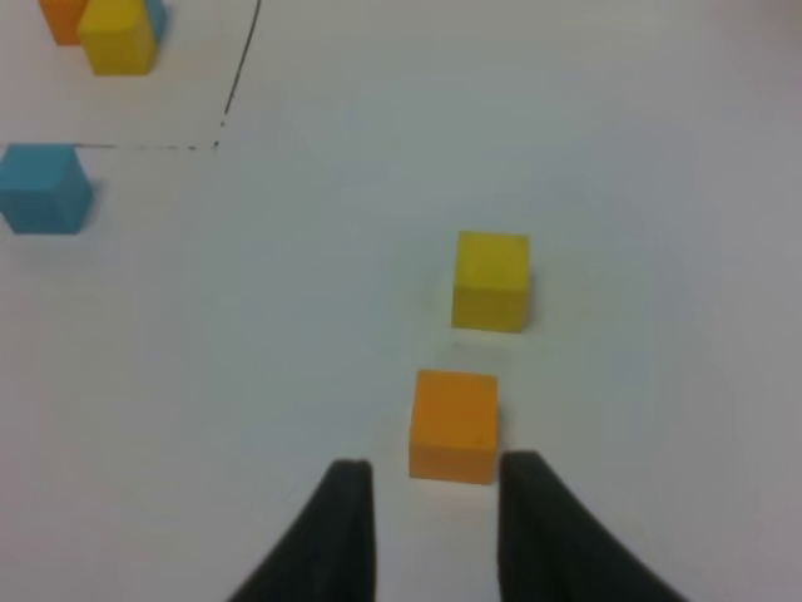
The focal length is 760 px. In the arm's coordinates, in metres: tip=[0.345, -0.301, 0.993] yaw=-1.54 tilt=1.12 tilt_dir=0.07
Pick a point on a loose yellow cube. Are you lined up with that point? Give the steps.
Loose yellow cube: at (490, 280)
Spot straight below the gripper: below the picture
Offset right in the picture ≈ 0.040 m
Offset up in the picture ≈ 0.224 m
Picture right, in the arm's axes = (cos(yaw), sin(yaw)) = (cos(-1.54), sin(-1.54)) = (0.031, -1.000)
Picture up, in the arm's axes = (-sin(yaw), cos(yaw)) = (1.000, 0.031)
Move = offset right × picture right + offset up × picture up = 0.040 × (0.031, -1.000) + 0.224 × (1.000, 0.031) = (0.225, -0.033) m
Target = tip + move = (0.345, -0.301) + (0.225, -0.033) = (0.570, -0.334) m
Distance to move = √(0.225² + (-0.033)²) = 0.227 m
Lined up (within 0.02 m)? 0.227 ≥ 0.02, so no
